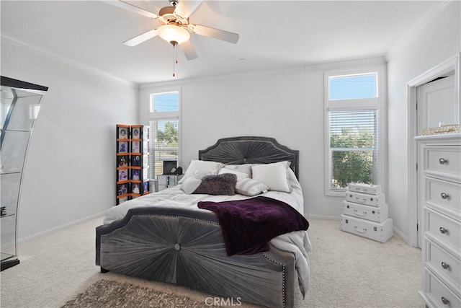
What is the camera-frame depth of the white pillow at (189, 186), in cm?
298.0
